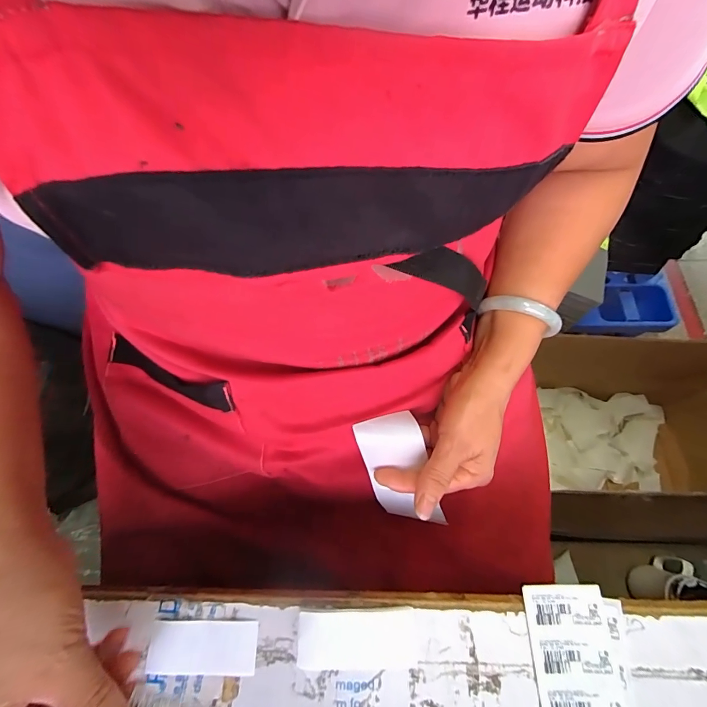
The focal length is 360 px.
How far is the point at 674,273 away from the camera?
113.6 centimetres

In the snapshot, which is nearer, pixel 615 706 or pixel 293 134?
pixel 293 134

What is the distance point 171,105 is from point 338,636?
0.304 metres

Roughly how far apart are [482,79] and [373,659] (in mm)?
326

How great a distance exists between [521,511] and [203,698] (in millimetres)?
305

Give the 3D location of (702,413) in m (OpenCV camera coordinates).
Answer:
(0.861, 0.147, 0.880)

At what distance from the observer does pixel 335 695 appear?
233 mm

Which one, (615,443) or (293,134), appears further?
(615,443)

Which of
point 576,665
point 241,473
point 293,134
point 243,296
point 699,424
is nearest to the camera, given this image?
point 293,134

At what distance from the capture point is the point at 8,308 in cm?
27.9

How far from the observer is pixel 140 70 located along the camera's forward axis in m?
0.116

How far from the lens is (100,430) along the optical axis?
31.8cm

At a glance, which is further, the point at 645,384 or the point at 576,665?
the point at 645,384

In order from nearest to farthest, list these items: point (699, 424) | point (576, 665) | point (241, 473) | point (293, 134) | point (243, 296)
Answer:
1. point (293, 134)
2. point (243, 296)
3. point (576, 665)
4. point (241, 473)
5. point (699, 424)

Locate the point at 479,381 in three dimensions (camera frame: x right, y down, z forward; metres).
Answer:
(0.099, 0.022, 0.279)

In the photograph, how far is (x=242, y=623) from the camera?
0.820ft

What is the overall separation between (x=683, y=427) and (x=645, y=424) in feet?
0.253

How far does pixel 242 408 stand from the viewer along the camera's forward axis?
0.259 meters

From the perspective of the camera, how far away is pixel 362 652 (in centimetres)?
23.9

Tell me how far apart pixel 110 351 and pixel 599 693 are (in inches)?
17.16

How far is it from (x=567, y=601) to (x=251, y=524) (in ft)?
0.867

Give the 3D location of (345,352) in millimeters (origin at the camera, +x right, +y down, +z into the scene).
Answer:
(-6, -1, 244)

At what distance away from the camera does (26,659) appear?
0.176 metres
